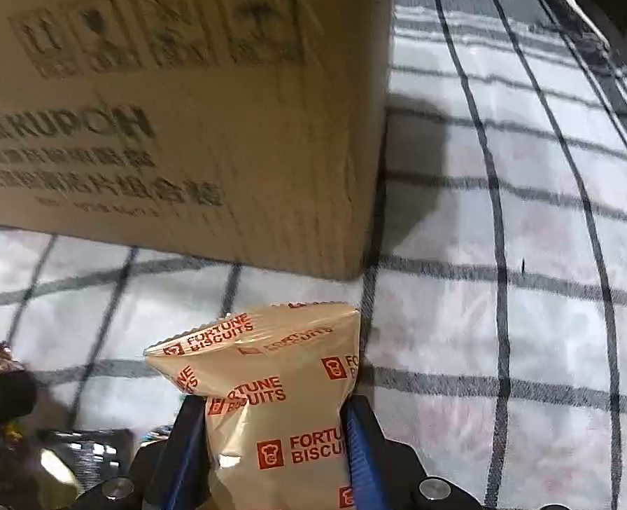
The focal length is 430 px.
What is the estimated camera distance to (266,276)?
19.0 centimetres

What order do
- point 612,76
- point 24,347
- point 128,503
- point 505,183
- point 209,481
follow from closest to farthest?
point 128,503 < point 209,481 < point 24,347 < point 505,183 < point 612,76

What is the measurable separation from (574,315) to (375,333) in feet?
0.312

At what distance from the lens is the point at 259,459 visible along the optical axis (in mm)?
103

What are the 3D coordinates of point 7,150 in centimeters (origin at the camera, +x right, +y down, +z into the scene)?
(-12.5, -4.7, 14.2)

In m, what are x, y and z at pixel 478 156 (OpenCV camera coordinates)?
(0.092, -0.056, 0.225)

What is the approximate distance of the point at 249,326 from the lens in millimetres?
125

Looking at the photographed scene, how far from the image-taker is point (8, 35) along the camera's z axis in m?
0.090

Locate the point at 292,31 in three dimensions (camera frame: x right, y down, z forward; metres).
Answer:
(-0.004, -0.049, 0.085)

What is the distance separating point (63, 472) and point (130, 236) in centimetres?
11.2

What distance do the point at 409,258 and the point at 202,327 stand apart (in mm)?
103

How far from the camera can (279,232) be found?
160 mm

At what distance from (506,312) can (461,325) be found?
2.3cm

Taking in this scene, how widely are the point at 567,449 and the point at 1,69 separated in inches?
9.73

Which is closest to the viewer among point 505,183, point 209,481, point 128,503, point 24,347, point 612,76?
point 128,503

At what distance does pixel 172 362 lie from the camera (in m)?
0.118

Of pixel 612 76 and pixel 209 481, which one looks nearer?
pixel 209 481

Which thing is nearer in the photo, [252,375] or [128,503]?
[128,503]

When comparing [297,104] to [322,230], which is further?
[322,230]

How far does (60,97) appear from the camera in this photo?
0.369 ft

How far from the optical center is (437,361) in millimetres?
165

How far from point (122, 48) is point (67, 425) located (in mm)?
152

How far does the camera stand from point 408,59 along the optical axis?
0.921 feet
